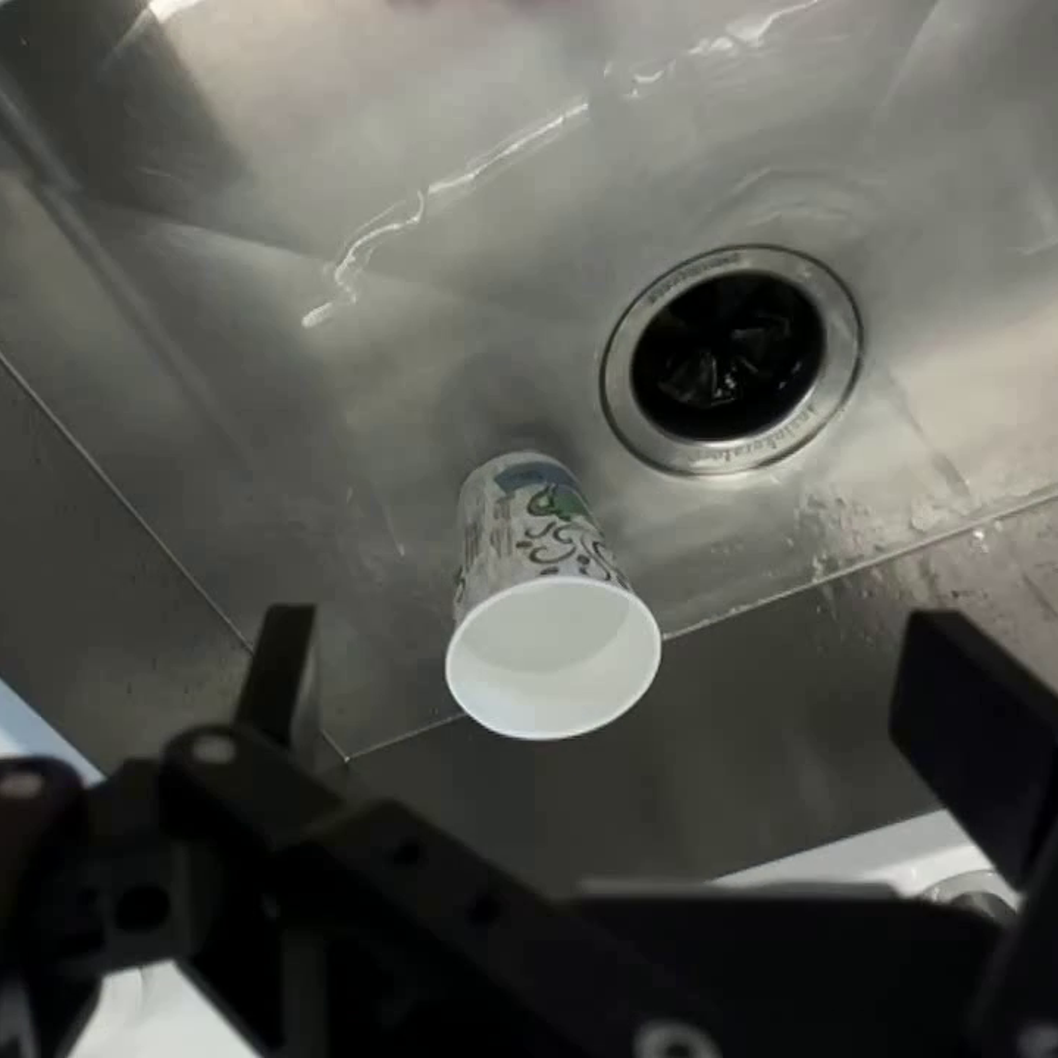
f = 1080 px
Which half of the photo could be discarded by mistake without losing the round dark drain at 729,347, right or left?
left

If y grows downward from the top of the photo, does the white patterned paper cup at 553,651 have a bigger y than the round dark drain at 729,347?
yes

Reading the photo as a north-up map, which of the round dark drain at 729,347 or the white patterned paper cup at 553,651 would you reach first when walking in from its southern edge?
the white patterned paper cup

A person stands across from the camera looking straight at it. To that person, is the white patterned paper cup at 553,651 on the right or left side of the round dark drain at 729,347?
right

